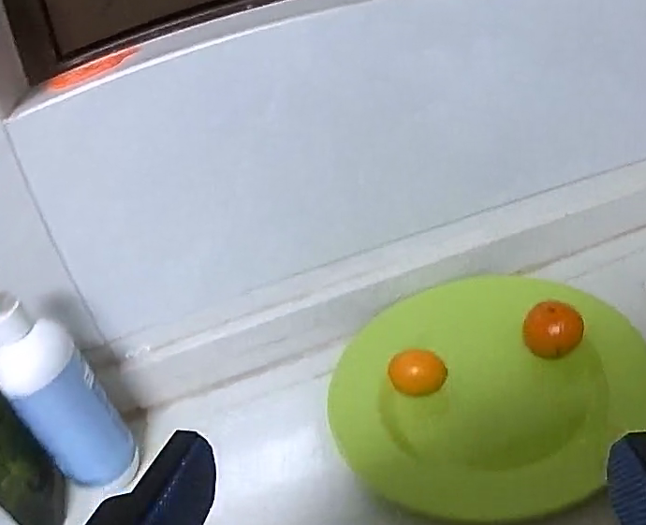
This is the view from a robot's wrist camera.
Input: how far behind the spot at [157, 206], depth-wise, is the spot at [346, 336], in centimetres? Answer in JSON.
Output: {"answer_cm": 7.2}
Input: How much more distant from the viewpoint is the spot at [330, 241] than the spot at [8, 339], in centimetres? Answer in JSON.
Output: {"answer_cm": 12.1}
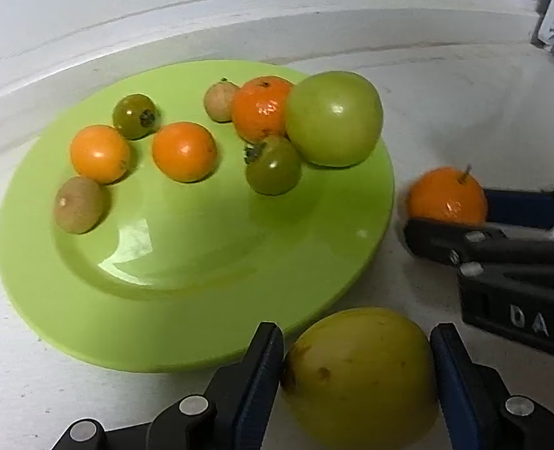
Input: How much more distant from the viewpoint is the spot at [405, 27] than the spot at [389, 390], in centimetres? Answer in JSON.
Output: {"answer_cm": 22.9}
